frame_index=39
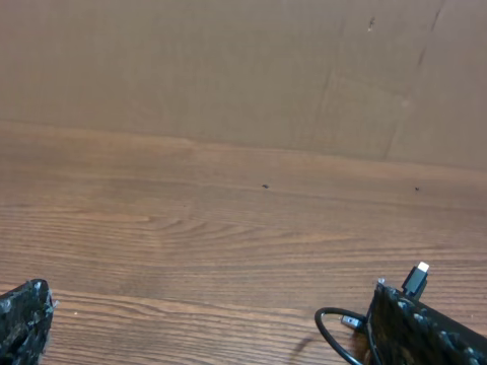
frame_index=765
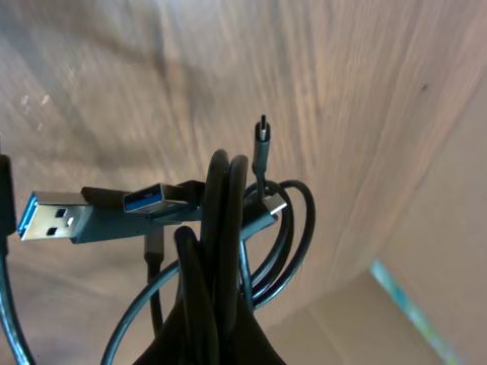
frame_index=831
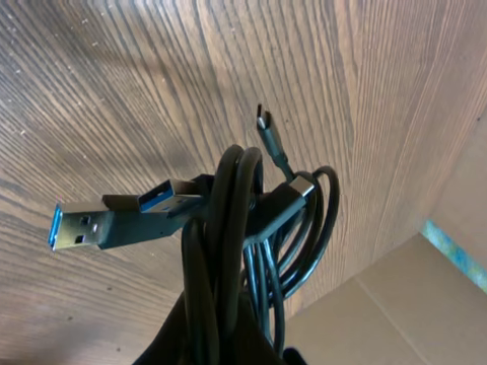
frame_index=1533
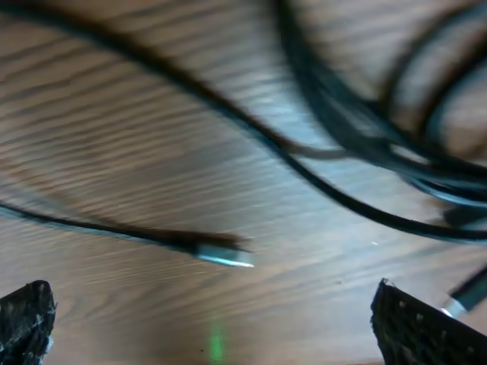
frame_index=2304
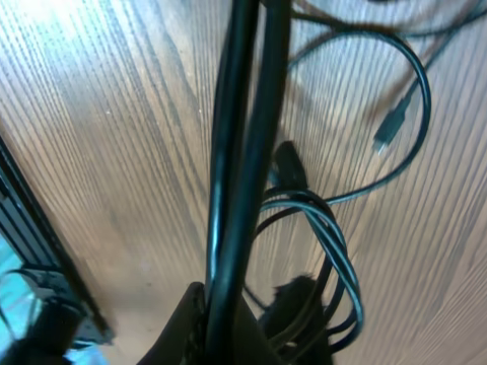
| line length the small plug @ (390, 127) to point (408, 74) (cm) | 4.4 |
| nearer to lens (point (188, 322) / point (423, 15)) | point (188, 322) |
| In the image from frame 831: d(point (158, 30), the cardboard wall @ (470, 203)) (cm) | 72.7 |
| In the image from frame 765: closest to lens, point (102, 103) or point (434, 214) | point (102, 103) |
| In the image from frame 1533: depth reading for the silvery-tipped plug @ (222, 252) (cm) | 17.8 |
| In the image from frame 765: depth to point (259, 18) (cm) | 21.7 |
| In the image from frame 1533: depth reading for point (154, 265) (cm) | 19.0 |
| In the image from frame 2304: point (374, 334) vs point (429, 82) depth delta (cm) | 25.0 |
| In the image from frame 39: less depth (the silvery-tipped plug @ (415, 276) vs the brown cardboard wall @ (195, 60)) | silvery-tipped plug |
